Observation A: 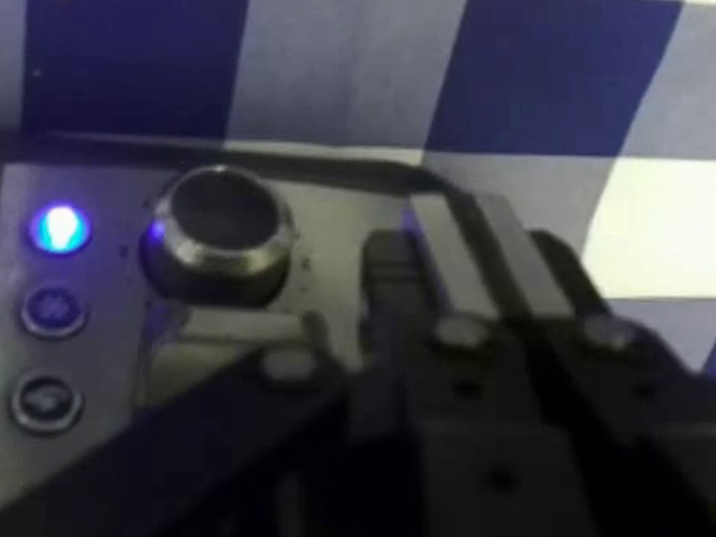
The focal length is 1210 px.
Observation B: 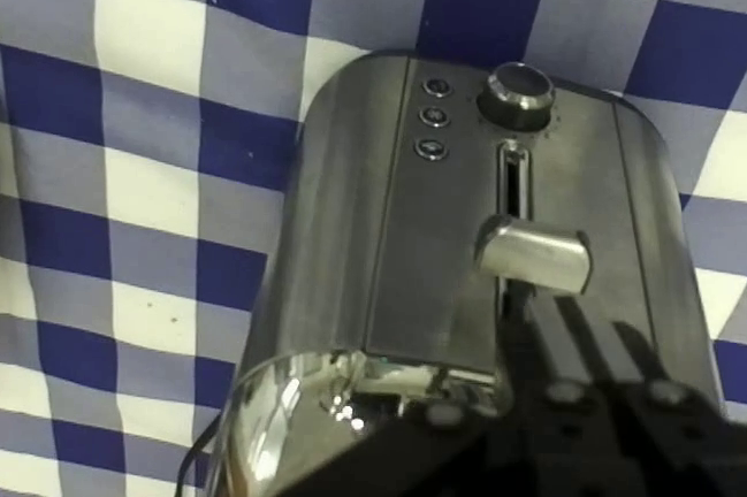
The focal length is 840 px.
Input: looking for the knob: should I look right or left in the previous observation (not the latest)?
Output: Left
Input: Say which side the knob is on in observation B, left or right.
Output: Right
